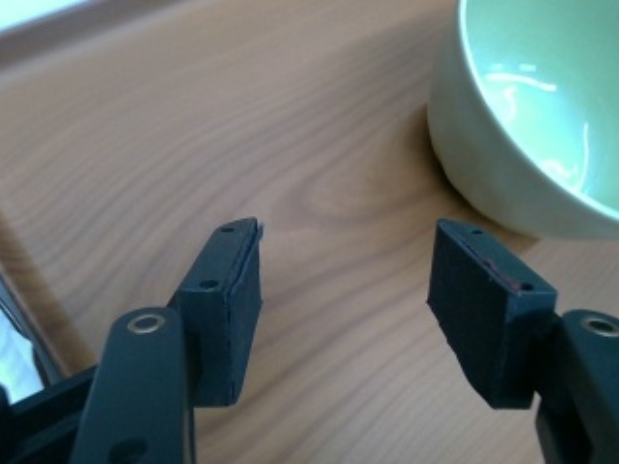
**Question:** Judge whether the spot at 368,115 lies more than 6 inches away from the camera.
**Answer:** Yes.

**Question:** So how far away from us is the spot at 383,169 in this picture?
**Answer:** 7.4 inches.

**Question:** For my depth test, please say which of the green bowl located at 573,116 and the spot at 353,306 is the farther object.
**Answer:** The green bowl located at 573,116.

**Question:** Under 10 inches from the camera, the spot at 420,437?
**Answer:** Yes.

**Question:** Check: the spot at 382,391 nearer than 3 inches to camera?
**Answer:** No.

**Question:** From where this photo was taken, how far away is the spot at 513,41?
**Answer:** 7.7 inches.

